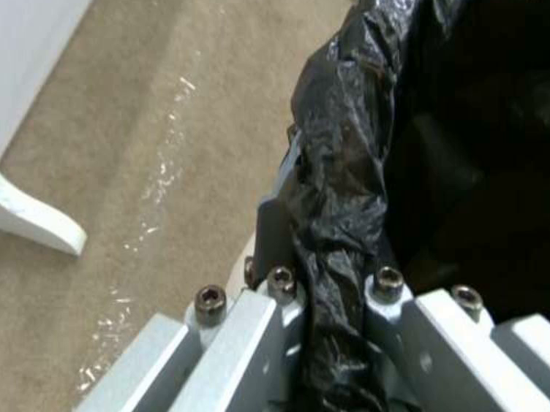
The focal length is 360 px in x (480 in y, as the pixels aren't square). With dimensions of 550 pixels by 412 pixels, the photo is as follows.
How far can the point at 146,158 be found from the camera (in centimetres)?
58.4

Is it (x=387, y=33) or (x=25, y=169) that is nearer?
(x=387, y=33)

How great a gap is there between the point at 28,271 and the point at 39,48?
24.5 centimetres

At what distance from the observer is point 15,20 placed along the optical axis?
0.455m

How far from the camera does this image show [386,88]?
4.56 inches

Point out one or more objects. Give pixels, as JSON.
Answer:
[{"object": "bag", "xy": [338, 224]}]

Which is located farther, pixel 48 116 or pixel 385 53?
pixel 48 116

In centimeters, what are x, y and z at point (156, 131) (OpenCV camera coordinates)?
(-20.1, -9.6, 60.7)

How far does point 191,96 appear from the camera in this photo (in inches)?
25.84

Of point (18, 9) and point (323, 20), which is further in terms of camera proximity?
point (323, 20)

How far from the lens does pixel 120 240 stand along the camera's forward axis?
0.526 metres

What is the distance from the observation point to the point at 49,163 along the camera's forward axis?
20.92 inches

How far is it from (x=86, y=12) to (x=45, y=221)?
0.333 meters

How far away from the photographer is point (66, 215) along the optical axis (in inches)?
20.25

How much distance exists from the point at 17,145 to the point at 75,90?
4.28 inches

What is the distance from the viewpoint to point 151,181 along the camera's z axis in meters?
0.573

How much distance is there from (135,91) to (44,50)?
5.41 inches

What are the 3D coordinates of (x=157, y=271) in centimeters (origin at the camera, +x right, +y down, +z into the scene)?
(-17.2, 7.2, 52.8)
